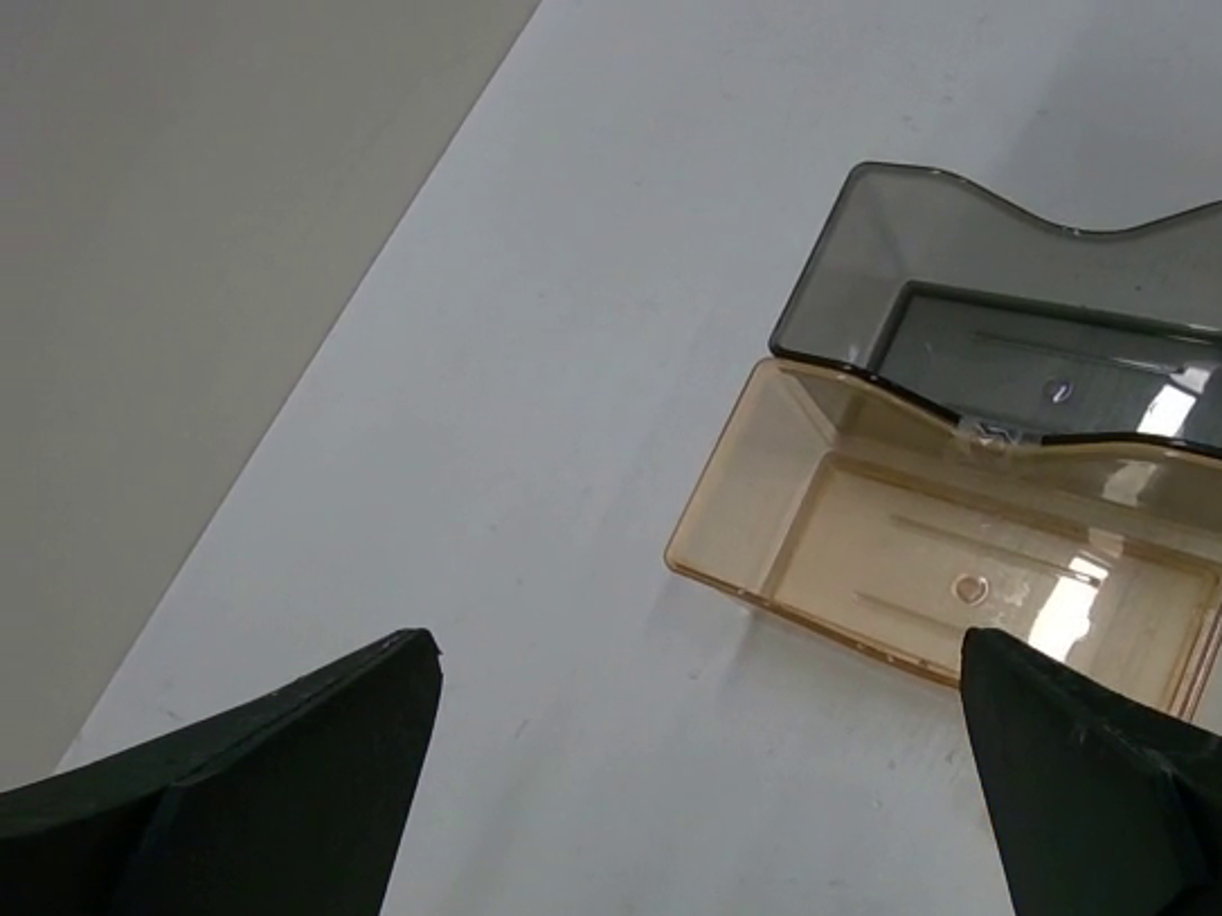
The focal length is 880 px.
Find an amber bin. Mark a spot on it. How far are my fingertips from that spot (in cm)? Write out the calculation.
Where the fingertips would meet: pixel (691, 649), depth ≈ 14.9 cm
Amber bin: pixel (887, 530), depth ≈ 32.8 cm
Forward = object depth - fingertip depth = 32.8 - 14.9 = 17.9 cm
Right of the fingertips ≈ 6.6 cm
Down from the fingertips ≈ -2.5 cm
Distance = sqrt(forward^2 + right^2 + down^2) = sqrt(17.9^2 + 6.6^2 + (-2.5)^2) = 19.2 cm
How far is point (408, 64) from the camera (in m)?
0.491
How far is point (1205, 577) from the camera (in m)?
0.279
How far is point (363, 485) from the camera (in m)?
0.459
